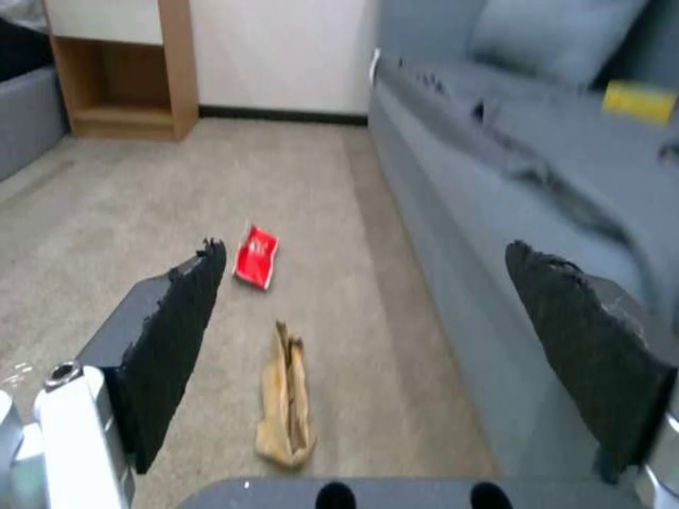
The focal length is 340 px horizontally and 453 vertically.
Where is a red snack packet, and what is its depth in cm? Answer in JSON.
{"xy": [253, 267], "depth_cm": 74.7}
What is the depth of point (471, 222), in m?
0.531
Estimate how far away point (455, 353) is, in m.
0.616
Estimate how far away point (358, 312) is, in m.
0.717
